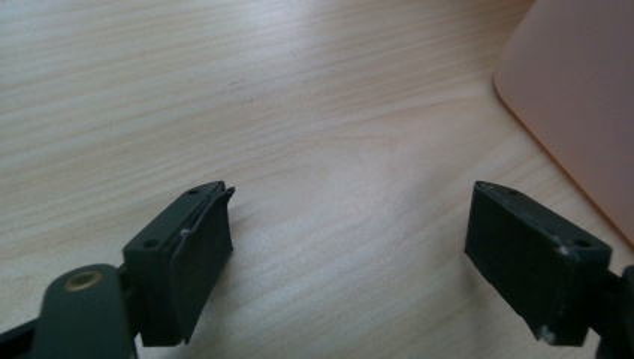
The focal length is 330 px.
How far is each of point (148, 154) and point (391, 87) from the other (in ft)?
0.323

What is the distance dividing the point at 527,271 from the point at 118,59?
0.156 metres

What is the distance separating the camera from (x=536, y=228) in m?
0.068

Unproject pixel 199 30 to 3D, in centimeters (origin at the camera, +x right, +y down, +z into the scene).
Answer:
(-5.2, -6.5, 14.1)

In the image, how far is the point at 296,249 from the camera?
10.5cm

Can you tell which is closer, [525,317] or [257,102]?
[525,317]

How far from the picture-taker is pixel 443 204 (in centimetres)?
11.6

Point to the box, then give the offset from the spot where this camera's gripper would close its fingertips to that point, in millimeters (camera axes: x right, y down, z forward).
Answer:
(574, 96), offset (77, -36, -5)

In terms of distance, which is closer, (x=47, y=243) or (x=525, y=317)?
(x=525, y=317)

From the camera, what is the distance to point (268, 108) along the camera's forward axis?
127 millimetres

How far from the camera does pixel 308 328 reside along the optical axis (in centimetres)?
9.5

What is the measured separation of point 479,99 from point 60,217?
0.532ft

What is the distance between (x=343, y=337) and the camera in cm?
9.5

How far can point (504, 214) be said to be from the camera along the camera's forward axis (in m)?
0.077

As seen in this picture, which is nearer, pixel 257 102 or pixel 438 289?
pixel 438 289

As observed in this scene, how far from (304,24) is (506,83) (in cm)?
9.0

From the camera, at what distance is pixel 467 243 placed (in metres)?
0.105

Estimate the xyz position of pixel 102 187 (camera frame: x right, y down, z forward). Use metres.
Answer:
(-0.072, 0.003, 0.107)
